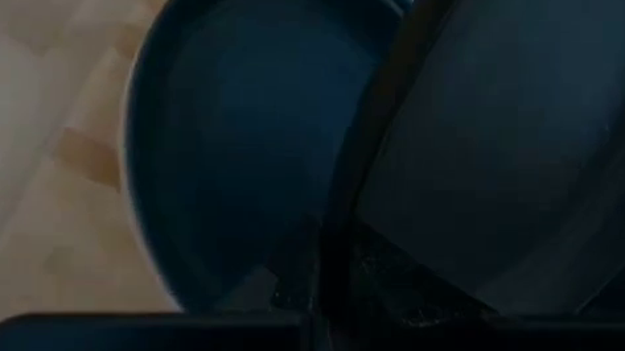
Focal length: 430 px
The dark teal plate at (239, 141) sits 18 cm from the camera.
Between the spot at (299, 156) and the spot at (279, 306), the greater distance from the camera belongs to the spot at (299, 156).
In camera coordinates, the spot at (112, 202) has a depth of 32 cm.
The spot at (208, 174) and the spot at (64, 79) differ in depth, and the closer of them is the spot at (208, 174).
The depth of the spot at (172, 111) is 16 cm.
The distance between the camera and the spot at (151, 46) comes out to 15 cm.
